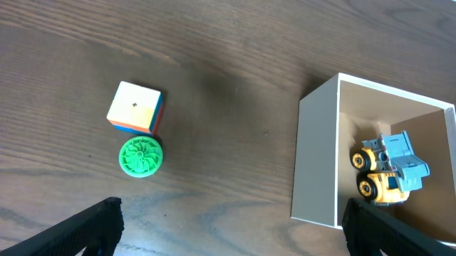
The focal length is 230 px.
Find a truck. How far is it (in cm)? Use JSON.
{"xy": [387, 163], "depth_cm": 32.2}
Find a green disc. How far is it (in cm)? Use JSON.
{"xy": [141, 152], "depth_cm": 28.5}
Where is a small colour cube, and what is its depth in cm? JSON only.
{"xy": [137, 106], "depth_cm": 27.5}
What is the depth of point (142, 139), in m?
0.29
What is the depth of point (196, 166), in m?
0.32
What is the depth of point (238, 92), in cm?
36.6
